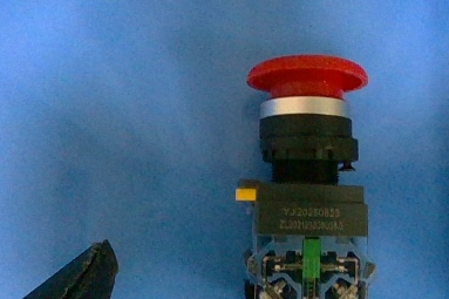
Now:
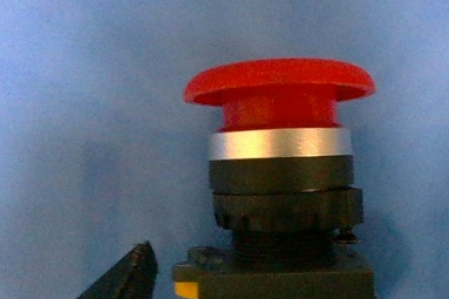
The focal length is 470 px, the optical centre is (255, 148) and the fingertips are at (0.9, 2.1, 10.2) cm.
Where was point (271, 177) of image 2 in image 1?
[303, 125]
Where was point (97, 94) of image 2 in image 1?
[172, 78]
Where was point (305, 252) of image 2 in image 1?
[322, 174]
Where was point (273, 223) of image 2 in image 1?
[304, 154]
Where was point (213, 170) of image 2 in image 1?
[264, 123]
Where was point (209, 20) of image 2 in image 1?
[251, 33]
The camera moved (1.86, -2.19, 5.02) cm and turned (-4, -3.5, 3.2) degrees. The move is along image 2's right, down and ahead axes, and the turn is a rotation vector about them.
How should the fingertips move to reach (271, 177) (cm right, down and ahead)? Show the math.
Match in image 1: (303, 125)
Lens distortion: small
Corrected for the turn = (303, 125) rotated by (4, 3.5, -3.2) degrees = (330, 88)
Disparity in y = 88 - 177 = -89 px
Pixels from centre = 88 - 148 = -60 px
Depth = (focal length * move down - pixels from centre * move ahead) / disparity = (470 * (-2.19) - (-60) * 5.02) / (-89) = (-1029.3 - (-301.2)) / (-89) = -728.1 / (-89) = 8.2 cm
Right of the camera = (x - centre x) * depth / focal length = (271 - 255) * 8.2 / 470 = 0.3 cm
Down from the camera = (y - centre y) * depth / focal length = (177 - 148) * 8.2 / 470 = 0.5 cm
From the fingertips = (right, down, depth) - fingertips = (0.3, 0.5, 8.2) - (0.9, 2.1, 10.2) = (-0.6, -1.6, -2.0) cm
Between the fingers? no
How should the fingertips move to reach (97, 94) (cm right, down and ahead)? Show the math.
Match in image 1: (172, 78)
Lens distortion: small
Corrected for the turn = (172, 78) rotated by (4, 3.5, -3.2) degrees = (196, 49)
Disparity in x = 196 - 97 = 99 px
Pixels from centre = 196 - 255 = -59 px
Depth = (focal length * move right - pixels from centre * move ahead) / disparity = (470 * 1.86 - (-59) * 5.02) / 99 = (874.2 - (-296.18)) / 99 = 1170.38 / 99 = 11.8 cm
Right of the camera = (x - centre x) * depth / focal length = (97 - 255) * 11.8 / 470 = -4.0 cm
Down from the camera = (y - centre y) * depth / focal length = (94 - 148) * 11.8 / 470 = -1.4 cm
From the fingertips = (right, down, depth) - fingertips = (-4.0, -1.4, 11.8) - (0.9, 2.1, 10.2) = (-4.9, -3.5, 1.6) cm
Between the fingers? no
